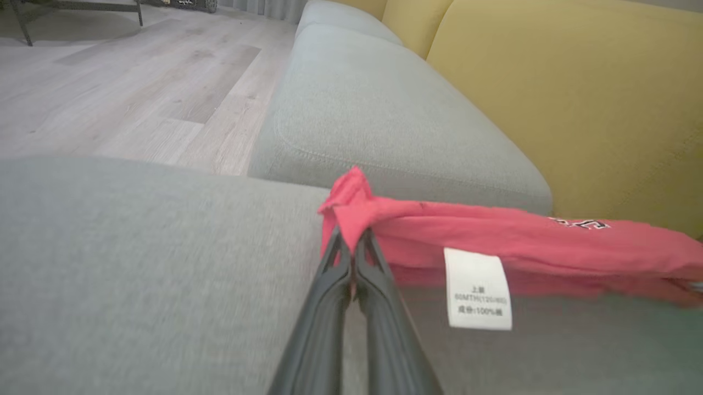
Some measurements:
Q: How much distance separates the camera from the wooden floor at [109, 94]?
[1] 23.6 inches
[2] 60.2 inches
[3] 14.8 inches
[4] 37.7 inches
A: [4]
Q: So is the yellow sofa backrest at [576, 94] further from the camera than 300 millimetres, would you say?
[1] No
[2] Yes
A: [2]
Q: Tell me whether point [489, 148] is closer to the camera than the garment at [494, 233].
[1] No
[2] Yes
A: [1]
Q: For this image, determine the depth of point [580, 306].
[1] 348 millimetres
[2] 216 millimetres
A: [2]
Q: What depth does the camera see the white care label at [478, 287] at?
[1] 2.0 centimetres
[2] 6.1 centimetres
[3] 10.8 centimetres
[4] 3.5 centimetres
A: [3]
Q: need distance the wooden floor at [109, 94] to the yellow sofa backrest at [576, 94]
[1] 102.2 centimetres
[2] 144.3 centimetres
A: [2]
